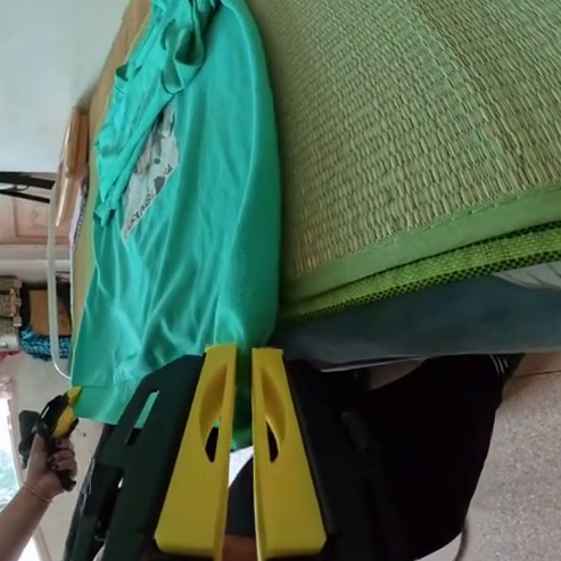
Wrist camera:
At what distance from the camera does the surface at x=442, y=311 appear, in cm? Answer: 18.3 cm
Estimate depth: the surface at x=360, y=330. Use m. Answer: 0.228 m
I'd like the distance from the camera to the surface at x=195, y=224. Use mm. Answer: 347 mm
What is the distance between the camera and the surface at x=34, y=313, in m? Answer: 2.528 m
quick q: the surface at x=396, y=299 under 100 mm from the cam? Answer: no
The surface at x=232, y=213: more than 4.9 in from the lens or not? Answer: yes
